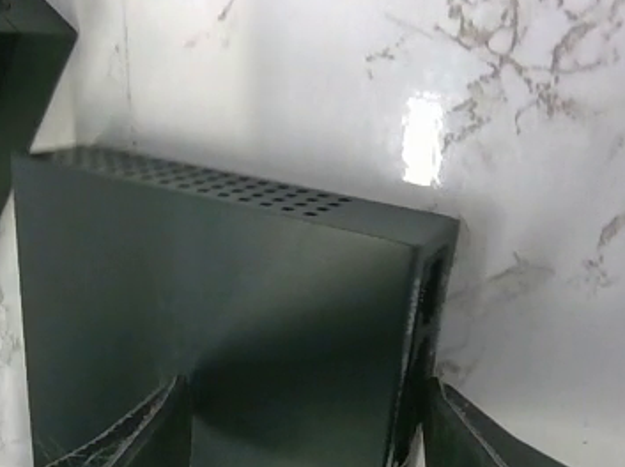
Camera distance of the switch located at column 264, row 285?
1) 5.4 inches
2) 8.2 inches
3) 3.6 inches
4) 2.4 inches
1)
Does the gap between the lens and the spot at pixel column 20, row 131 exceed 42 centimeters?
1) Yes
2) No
2)
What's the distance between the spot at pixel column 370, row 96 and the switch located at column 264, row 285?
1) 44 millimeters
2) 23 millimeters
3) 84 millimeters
1)
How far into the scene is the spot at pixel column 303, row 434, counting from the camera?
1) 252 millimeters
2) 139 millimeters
2)
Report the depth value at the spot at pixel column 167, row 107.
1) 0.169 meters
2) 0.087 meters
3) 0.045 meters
1)
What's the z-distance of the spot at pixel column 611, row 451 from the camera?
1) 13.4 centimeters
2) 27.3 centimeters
1)
